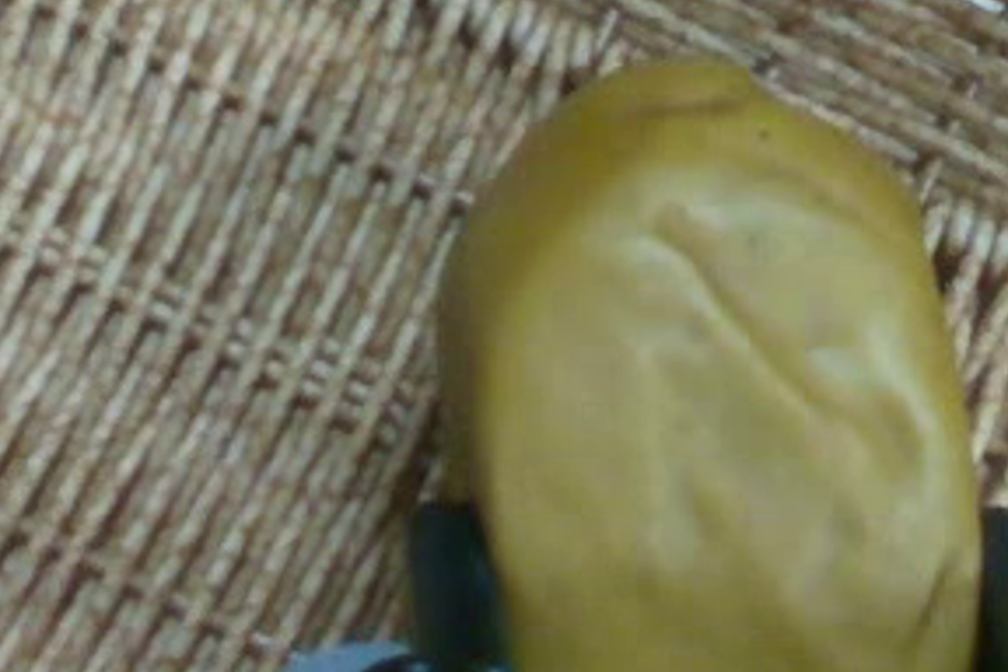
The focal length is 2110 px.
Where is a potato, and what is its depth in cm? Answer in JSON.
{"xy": [726, 449], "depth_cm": 17.0}
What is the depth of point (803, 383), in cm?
17.2
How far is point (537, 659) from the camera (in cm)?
17.0
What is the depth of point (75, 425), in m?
0.255
